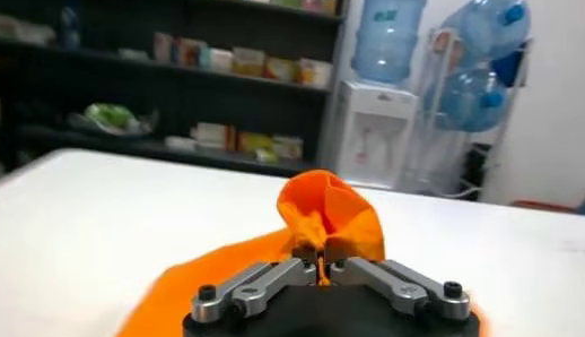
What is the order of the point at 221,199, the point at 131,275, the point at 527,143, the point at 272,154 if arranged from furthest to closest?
the point at 527,143 > the point at 272,154 > the point at 221,199 > the point at 131,275

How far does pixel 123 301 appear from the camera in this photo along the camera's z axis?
331 mm

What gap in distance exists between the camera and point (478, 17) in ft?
4.761

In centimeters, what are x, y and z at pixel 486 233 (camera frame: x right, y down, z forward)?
(30.1, 10.0, 56.7)

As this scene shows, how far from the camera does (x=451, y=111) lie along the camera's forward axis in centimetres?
159.6

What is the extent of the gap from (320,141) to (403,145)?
449 mm

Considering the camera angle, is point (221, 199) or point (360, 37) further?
point (360, 37)

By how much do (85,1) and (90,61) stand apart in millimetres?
274

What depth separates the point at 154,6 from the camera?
69.24 inches

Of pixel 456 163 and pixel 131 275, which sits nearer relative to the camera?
pixel 131 275

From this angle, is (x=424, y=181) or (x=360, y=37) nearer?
(x=360, y=37)

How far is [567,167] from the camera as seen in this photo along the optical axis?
205.8 centimetres

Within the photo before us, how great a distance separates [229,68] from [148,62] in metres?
0.361

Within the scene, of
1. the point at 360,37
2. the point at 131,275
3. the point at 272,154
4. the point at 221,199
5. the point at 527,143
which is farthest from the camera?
the point at 527,143

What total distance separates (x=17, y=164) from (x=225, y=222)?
5.752 feet

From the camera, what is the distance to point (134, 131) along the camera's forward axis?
1684mm

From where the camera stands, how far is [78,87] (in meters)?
1.850

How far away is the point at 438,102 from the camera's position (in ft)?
5.315

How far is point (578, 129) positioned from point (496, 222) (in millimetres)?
1870

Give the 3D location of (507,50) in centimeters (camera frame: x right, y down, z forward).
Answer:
(87.8, -48.1, 147.5)

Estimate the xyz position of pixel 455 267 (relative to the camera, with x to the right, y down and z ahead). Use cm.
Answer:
(20.5, 12.4, 46.1)

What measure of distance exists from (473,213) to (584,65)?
182.4cm

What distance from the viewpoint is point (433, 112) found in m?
1.621
